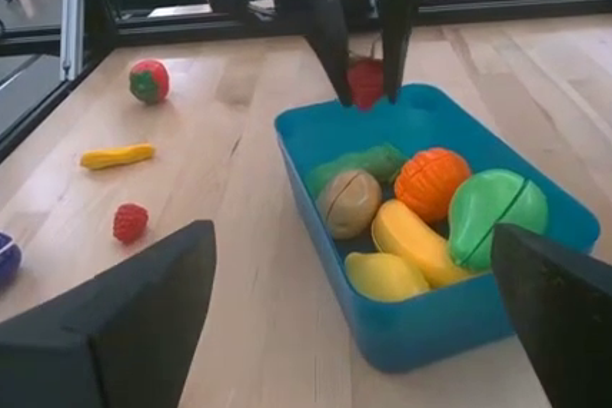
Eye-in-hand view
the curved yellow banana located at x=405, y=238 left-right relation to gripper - Right
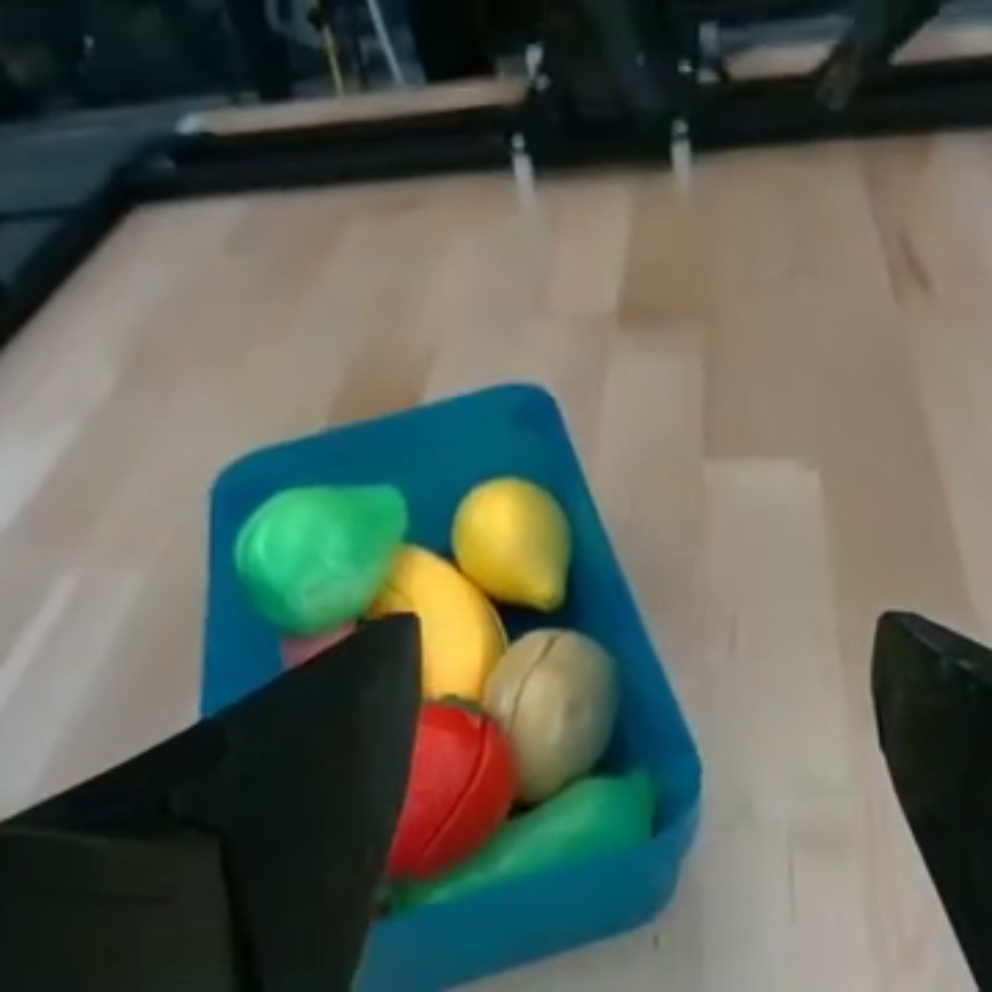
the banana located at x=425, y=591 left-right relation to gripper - Left
